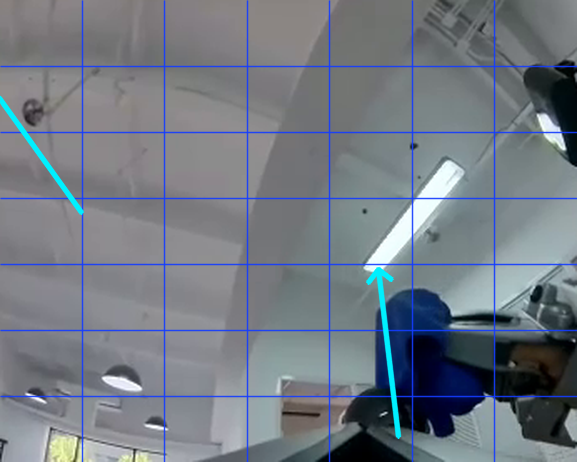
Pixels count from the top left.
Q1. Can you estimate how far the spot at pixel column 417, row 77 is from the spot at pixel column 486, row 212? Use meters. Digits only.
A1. 1.50

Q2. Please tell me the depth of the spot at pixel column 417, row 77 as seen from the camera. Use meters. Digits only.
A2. 1.91

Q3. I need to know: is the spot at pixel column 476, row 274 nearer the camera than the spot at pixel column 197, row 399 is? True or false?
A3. True.

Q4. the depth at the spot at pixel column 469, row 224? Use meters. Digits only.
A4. 2.35

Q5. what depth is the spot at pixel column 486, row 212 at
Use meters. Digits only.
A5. 2.18

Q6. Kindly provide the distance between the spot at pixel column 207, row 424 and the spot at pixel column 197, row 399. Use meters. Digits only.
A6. 0.85

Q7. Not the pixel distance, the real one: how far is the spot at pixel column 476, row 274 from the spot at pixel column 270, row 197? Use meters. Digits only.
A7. 2.24

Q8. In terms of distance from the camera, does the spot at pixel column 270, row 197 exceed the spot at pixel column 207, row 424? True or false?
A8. False.

